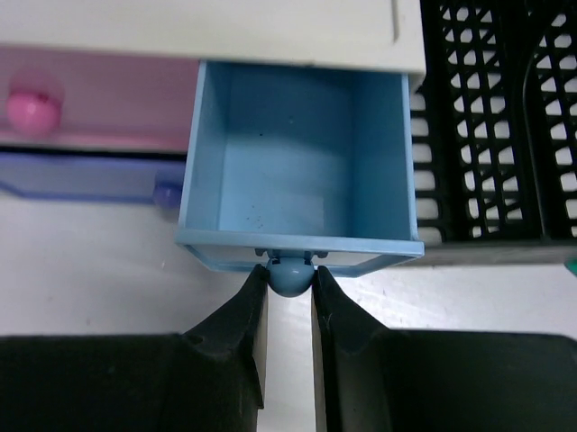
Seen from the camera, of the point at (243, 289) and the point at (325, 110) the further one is the point at (325, 110).
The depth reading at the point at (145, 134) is 7.2 inches.
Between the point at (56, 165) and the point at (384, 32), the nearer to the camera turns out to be the point at (384, 32).
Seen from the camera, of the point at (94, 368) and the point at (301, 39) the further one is the point at (301, 39).
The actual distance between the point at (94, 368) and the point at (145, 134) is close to 6.8 inches.
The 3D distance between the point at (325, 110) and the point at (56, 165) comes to 5.7 inches.
